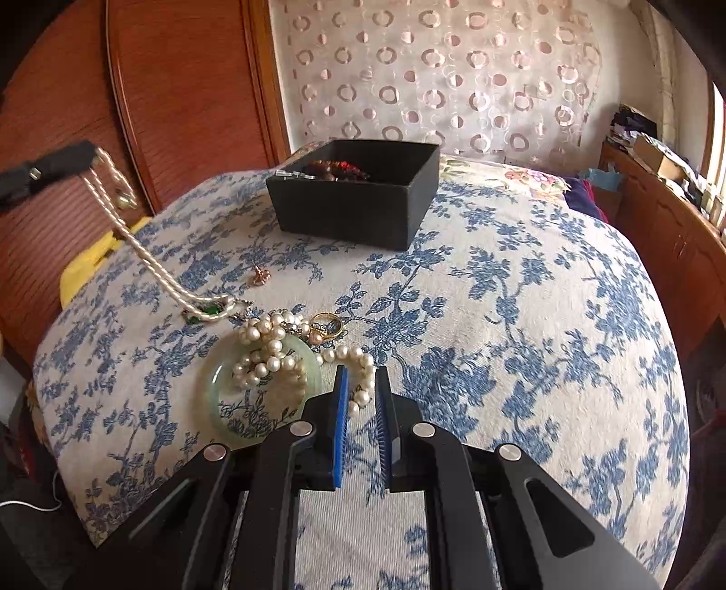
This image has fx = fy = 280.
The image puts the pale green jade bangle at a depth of 153 millimeters.
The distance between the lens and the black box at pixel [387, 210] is 195 millimeters.
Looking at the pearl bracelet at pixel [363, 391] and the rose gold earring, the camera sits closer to the pearl bracelet.
